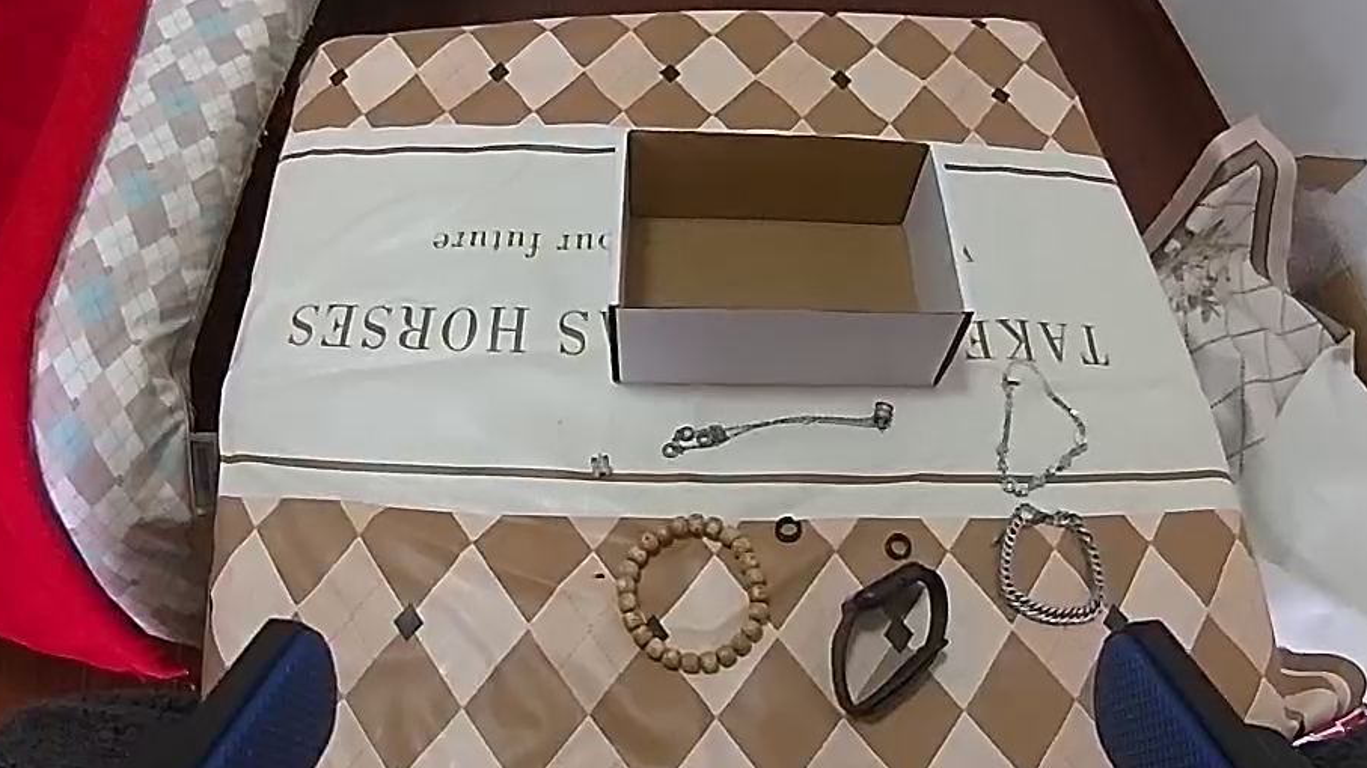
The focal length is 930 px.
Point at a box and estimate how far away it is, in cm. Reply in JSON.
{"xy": [773, 262], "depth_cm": 54.0}
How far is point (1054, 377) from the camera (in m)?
0.512
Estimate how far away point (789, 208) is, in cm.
54.8
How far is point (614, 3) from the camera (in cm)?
133.2
